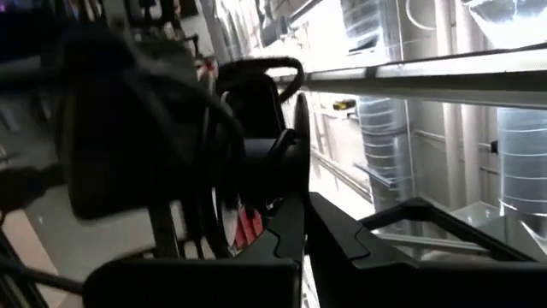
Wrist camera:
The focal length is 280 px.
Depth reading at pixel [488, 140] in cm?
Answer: 216 cm
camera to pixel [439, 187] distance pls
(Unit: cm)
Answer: 276 cm
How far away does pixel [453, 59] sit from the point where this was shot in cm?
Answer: 129 cm
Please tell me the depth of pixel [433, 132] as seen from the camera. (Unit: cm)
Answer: 262 cm
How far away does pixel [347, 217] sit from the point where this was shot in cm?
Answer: 8 cm
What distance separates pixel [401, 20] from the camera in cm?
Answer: 240 cm
